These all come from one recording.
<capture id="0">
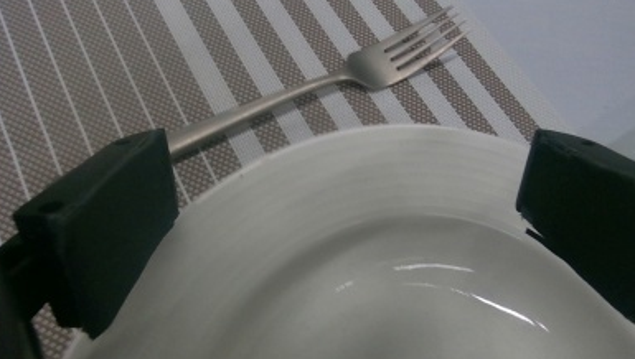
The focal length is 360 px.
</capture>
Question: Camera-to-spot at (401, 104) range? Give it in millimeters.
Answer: 169

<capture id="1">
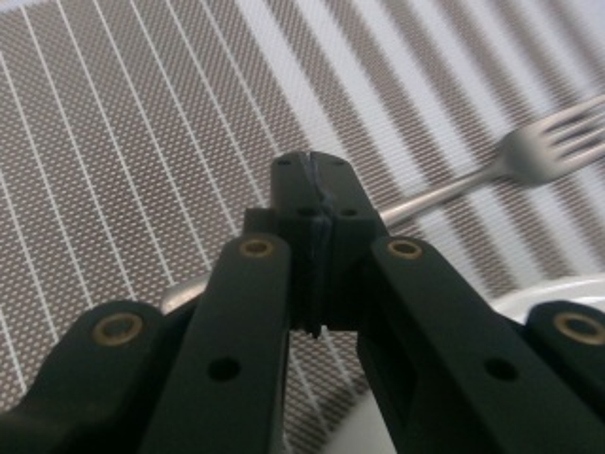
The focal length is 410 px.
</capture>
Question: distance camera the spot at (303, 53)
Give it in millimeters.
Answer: 159

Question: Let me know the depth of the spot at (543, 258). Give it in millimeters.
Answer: 153

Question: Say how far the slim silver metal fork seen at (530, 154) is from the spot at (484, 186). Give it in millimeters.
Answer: 23

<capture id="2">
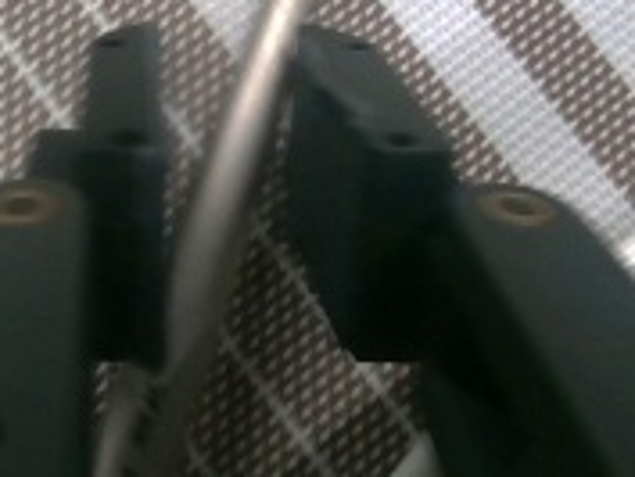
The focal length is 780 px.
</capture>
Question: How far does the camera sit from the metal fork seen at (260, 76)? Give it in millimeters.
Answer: 98

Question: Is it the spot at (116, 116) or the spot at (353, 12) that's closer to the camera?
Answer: spot at (116, 116)

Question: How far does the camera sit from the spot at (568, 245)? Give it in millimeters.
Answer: 70

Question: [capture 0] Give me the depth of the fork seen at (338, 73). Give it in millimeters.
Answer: 169

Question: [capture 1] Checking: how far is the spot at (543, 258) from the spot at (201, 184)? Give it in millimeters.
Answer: 125

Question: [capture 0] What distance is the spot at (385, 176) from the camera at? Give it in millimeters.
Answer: 119

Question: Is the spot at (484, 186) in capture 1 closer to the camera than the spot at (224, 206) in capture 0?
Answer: Nope.

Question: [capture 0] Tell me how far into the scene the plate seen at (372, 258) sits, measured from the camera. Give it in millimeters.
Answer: 122

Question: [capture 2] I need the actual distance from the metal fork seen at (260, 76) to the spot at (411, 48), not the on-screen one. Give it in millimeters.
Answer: 28

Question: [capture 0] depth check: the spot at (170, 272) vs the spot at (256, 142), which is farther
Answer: spot at (256, 142)

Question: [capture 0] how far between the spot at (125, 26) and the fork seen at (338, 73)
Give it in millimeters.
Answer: 102

